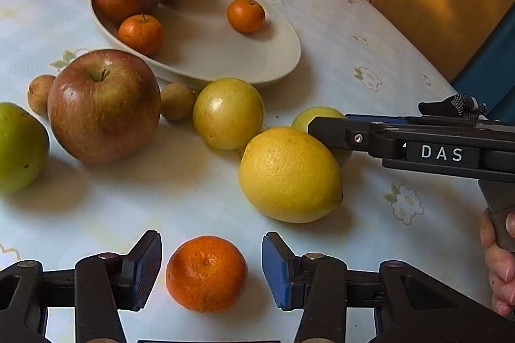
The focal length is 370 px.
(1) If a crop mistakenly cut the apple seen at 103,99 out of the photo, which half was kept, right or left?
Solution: Right.
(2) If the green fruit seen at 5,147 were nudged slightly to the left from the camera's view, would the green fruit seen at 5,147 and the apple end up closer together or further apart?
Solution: Further apart.
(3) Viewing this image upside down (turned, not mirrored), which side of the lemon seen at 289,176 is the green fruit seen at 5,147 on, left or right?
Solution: Right.
